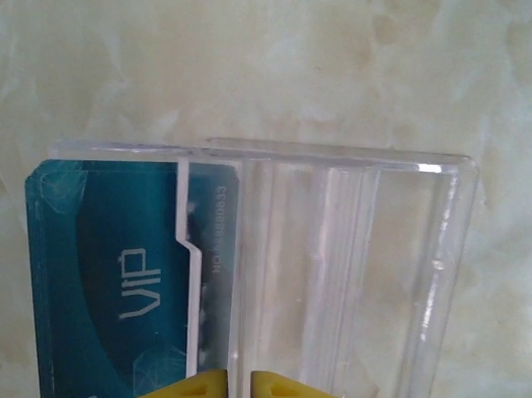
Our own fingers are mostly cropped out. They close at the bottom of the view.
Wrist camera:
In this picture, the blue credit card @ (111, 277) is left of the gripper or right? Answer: Left.
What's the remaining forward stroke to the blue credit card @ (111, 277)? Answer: ~24mm.
